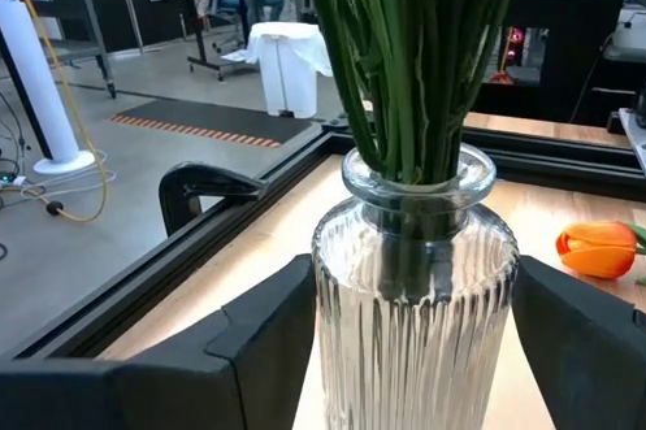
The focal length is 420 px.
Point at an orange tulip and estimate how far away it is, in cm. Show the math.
Pixel: (594, 243)
Edge pixels: (596, 222), (596, 276)
Size in pixels = 276 - 222 = 54 px
Real size ~ 3.2 cm
Depth = focal length * real size / size in pixels = 420 * 3.2 / 54 = 24.9 cm
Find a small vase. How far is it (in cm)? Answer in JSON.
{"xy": [415, 248], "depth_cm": 9.3}
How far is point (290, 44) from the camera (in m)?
2.769
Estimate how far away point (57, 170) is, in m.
2.223
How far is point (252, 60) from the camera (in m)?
2.966
